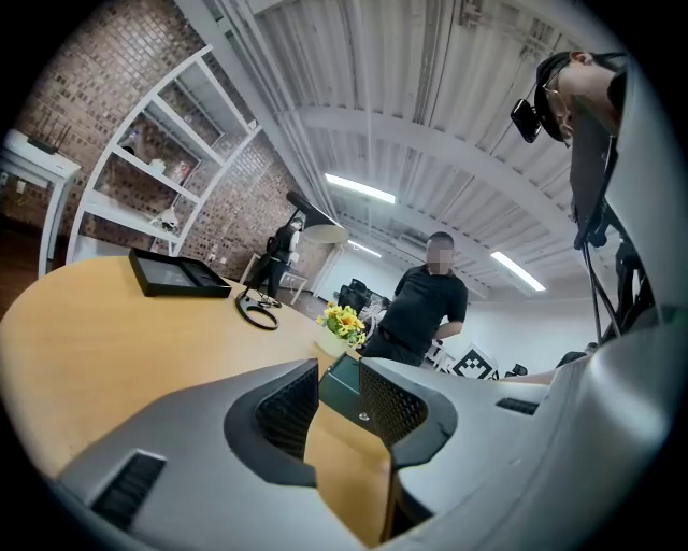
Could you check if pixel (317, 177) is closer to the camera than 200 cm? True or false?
false
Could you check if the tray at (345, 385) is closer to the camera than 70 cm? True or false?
true
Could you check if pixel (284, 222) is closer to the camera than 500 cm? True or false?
true
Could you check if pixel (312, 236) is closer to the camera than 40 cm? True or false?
false
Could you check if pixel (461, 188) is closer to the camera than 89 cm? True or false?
false
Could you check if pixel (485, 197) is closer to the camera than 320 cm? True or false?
true
